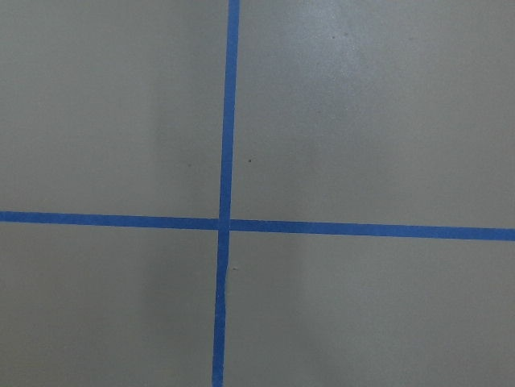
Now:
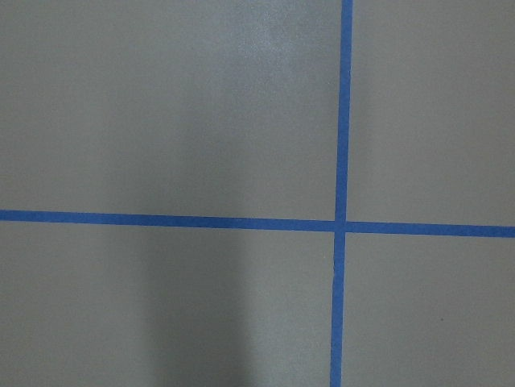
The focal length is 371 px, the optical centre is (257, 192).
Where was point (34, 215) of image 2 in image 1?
[356, 228]
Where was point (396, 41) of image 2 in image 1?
out of view
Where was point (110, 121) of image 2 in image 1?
[440, 126]
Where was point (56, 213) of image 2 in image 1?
[381, 226]
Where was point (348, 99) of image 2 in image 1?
out of view
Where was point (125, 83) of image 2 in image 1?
[455, 84]
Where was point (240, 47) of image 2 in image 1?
out of view
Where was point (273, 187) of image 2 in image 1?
out of view
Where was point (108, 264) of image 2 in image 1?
[440, 281]
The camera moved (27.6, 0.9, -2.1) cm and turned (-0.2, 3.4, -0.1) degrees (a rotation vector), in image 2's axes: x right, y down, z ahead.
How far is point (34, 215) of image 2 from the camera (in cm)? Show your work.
Match in image 1: (356, 228)
Lens distortion: small
Without the rotation = (356, 228) rotated by (0.2, -3.4, 0.1) degrees = (333, 226)
Disparity in x = 333 − 34 = 299 px
Pixels from centre = 333 − 257 = 76 px
Depth = (focal length × move right − pixels from centre × move ahead) / disparity = (371 × 27.6 − 76 × (-2.1)) / 299 = (10239.6 − (-159.6)) / 299 = 10399.2 / 299 = 34.8 cm
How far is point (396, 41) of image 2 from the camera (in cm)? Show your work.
Match in image 1: out of view, so can't triangulate
Depth ≈ 34.4 cm
